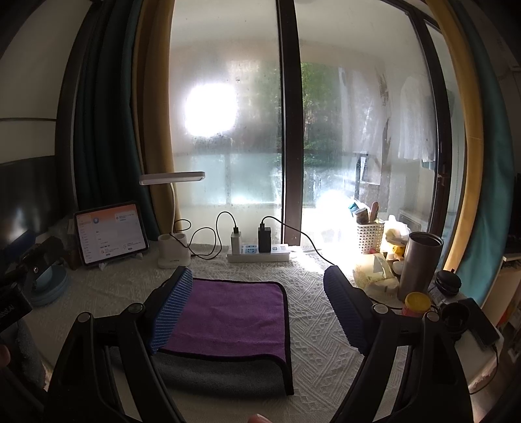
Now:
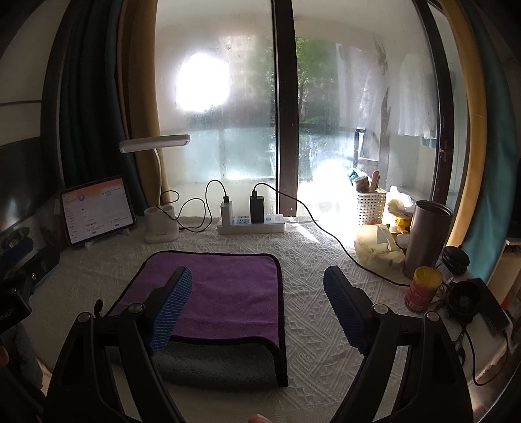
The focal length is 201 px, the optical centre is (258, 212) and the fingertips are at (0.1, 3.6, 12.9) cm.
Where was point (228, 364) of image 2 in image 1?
[242, 377]
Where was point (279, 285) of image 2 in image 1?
[285, 310]
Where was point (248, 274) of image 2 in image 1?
[257, 300]
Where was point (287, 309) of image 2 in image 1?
[292, 331]
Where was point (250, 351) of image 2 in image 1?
[261, 366]
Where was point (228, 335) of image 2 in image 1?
[241, 353]
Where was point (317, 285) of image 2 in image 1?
[319, 309]
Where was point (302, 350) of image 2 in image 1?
[305, 365]
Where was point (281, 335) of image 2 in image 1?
[288, 353]
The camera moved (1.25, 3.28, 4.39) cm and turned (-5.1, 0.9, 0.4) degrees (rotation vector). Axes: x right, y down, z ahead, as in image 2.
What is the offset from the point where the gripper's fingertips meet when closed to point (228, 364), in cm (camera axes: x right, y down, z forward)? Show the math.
In image 1: (242, 377)
Lens distortion: too large to triangulate
Estimated depth ≈ 19.1 cm
Right of the camera ≈ -3.7 cm
Down from the camera ≈ 18.6 cm
Offset = (right, down, depth) - fingertips = (-3.7, 18.6, 19.1) - (0.1, 3.6, 12.9) = (-3.8, 15.0, 6.2) cm
Between the fingers? no
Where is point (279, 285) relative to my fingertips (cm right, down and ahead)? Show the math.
In image 1: (285, 310)
Lens distortion: small
With the camera's turn undone = (285, 310) rotated by (5.1, -0.9, -0.4) degrees = (281, 288)
Disparity in y = 288 - 285 = 3 px, too small to triangulate
Estimated depth ≈ 34.3 cm
Right of the camera ≈ 3.8 cm
Down from the camera ≈ 13.1 cm
Offset = (right, down, depth) - fingertips = (3.8, 13.1, 34.3) - (0.1, 3.6, 12.9) = (3.7, 9.5, 21.4) cm
Between the fingers? no
